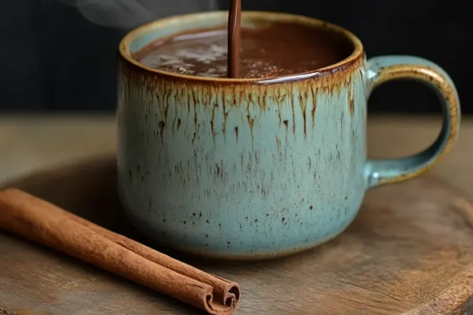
Planning a pinch grasp: is the mug handle seen at 447,107 narrower than the 20 mm finger gap?
(A) Yes
(B) No

B

how long is the teal ceramic mug seen at 256,145 actually, not in the image
(A) 219 mm
(B) 62 mm
(C) 33 mm
(D) 117 mm

D

Hey, which is nearer the camera, the teal ceramic mug seen at 256,145 or the mug rim seen at 244,14?
(A) the teal ceramic mug
(B) the mug rim

A

What depth does the camera see the mug handle seen at 447,107 at?
(A) 480 mm
(B) 291 mm
(C) 176 mm
(D) 794 mm

A

Kindly provide the distance between the mug rim seen at 244,14 and the mug handle seen at 447,107.
(A) 88 mm
(B) 38 mm
(C) 25 mm
(D) 58 mm

A

